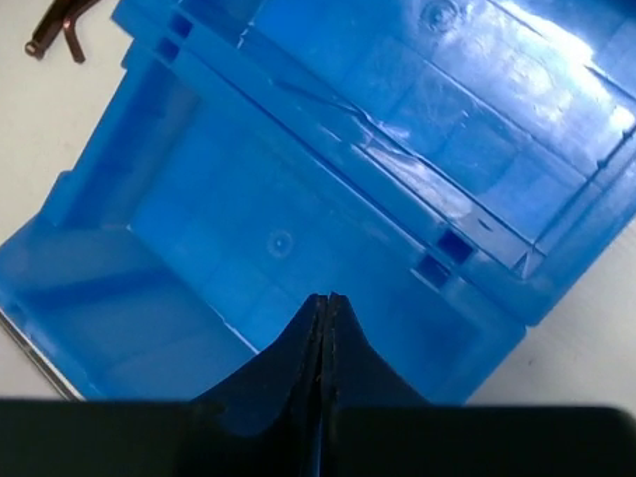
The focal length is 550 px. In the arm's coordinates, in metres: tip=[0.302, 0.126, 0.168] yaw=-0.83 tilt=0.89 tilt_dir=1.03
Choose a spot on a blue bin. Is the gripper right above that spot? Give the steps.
Blue bin: at (402, 107)
Where the gripper would land: (435, 265)
Gap right in the image ≈ -0.019 m
Gap up in the image ≈ 0.085 m
Image right, in the arm's axes = (cos(yaw), sin(yaw)) = (cos(-0.83), sin(-0.83)) = (0.675, -0.738)
Image up, in the arm's axes = (-sin(yaw), cos(yaw)) = (0.738, 0.675)
Move = gap right · image right + gap up · image up = -0.019 · (0.675, -0.738) + 0.085 · (0.738, 0.675) = (0.050, 0.071) m
Target = tip + move = (0.302, 0.126) + (0.050, 0.071) = (0.352, 0.197) m
Distance to move = √(0.050² + 0.071²) = 0.087 m
Lined up (within 0.02 m)? 0.087 ≥ 0.02, so no
